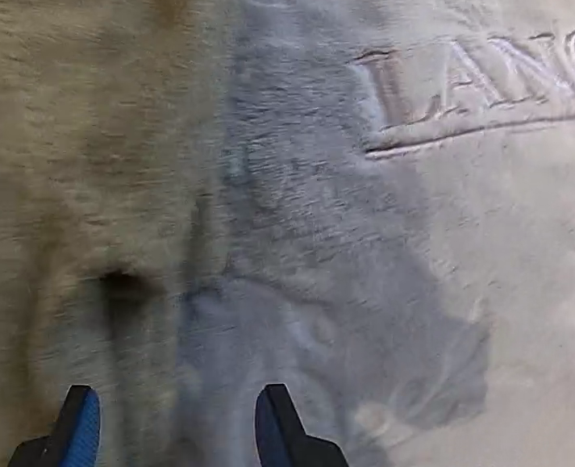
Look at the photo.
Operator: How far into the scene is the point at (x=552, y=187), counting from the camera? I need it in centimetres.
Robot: About 13.8 centimetres from the camera.
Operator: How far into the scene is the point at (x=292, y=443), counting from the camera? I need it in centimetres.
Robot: About 8.7 centimetres from the camera.
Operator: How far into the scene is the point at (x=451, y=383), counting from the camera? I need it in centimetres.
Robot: About 13.6 centimetres from the camera.
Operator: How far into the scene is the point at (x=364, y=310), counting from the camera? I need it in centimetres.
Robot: About 14.2 centimetres from the camera.
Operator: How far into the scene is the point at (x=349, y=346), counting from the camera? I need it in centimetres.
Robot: About 14.1 centimetres from the camera.
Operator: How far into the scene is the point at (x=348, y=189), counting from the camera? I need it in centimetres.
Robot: About 14.6 centimetres from the camera.
